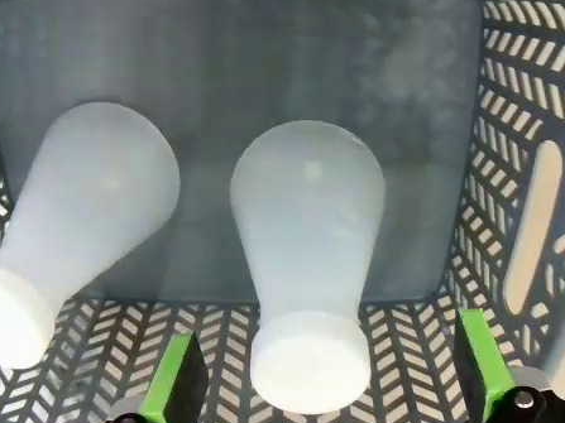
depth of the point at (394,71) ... 0.23m
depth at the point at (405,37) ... 0.22m
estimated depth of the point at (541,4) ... 0.15m
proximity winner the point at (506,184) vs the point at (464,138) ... the point at (506,184)
